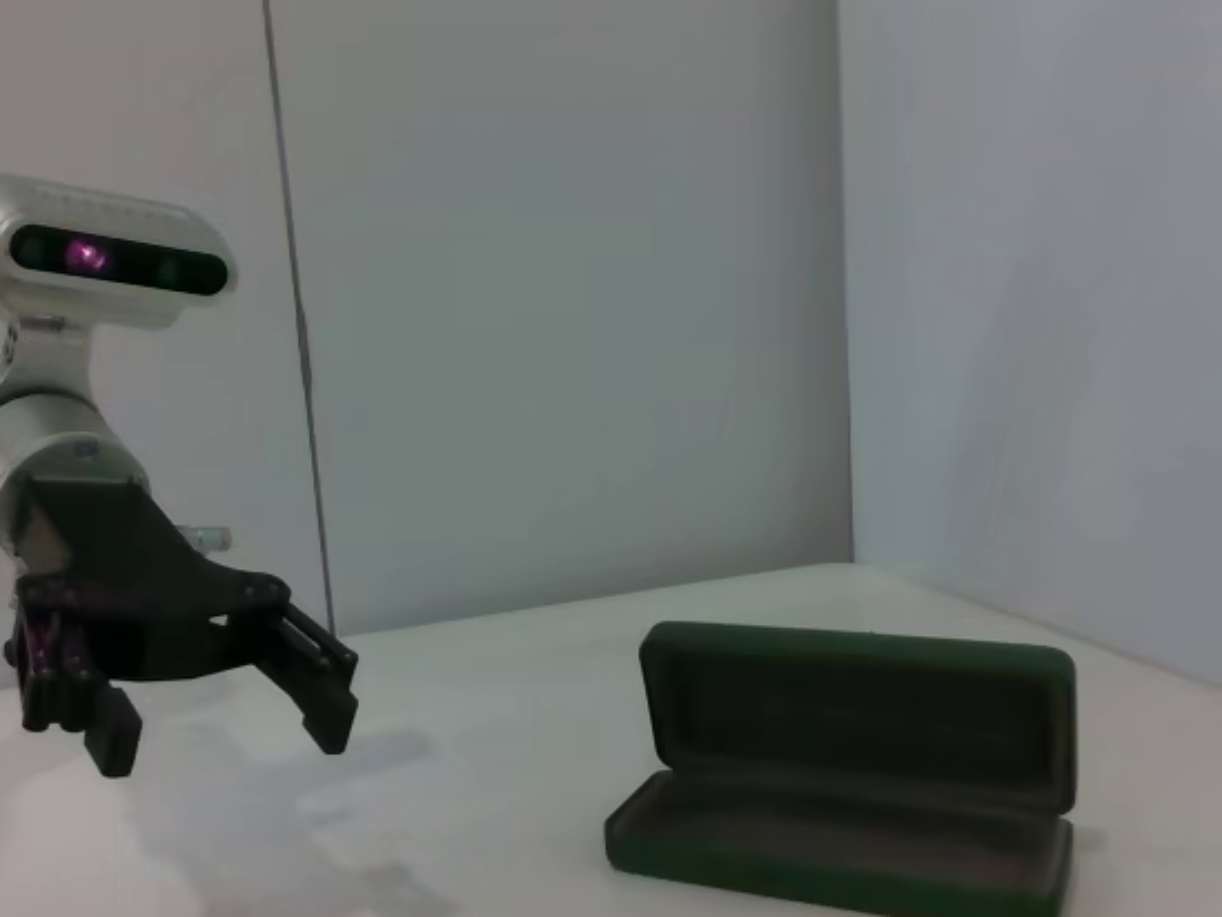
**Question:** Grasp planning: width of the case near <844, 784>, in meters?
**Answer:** Just about 0.104 meters.

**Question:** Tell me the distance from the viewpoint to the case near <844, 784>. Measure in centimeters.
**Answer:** About 52.8 centimeters.

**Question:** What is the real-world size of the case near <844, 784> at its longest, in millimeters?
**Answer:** It measures roughly 162 millimeters.

